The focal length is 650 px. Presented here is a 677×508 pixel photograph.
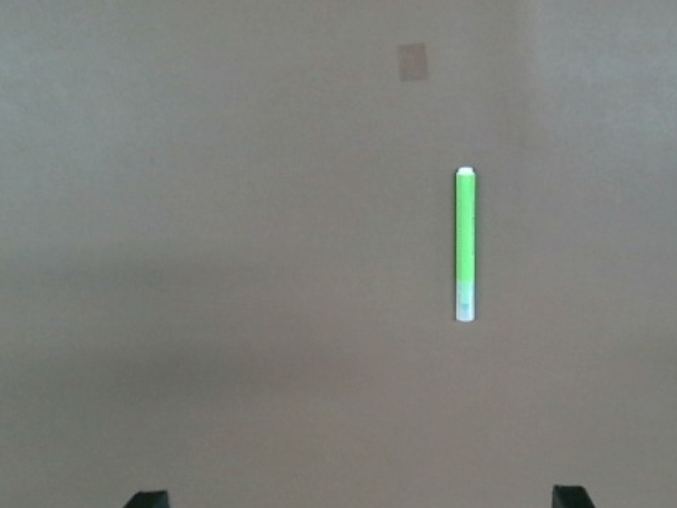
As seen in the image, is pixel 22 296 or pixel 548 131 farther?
pixel 22 296

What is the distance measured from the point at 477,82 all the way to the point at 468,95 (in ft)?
0.04

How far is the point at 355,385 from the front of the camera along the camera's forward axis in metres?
0.58

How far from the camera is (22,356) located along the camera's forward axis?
0.60 m

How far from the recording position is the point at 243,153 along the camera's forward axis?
0.56 m

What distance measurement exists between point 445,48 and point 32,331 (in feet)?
1.43

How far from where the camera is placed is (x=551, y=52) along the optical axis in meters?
0.52

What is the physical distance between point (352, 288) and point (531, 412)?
197mm

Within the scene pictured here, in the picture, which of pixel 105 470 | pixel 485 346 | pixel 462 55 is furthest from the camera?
pixel 105 470

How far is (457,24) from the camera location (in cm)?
52.3

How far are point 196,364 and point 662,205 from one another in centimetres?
43.2

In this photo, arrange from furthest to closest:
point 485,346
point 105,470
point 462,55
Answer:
point 105,470
point 485,346
point 462,55

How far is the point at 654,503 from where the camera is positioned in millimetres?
567

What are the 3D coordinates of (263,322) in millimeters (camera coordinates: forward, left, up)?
(576, 65, -60)

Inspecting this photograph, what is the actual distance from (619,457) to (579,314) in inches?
5.56

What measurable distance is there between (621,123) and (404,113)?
0.604ft

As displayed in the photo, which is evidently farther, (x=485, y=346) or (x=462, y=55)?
(x=485, y=346)

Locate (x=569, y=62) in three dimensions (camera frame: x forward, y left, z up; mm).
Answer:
(518, -193, 160)

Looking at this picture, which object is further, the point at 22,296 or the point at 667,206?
the point at 22,296

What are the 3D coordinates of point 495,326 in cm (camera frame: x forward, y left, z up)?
(55.7, -13.9, -6.4)

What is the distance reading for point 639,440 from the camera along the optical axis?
56.0 cm

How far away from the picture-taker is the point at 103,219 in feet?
1.89

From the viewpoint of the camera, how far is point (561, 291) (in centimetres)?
54.7
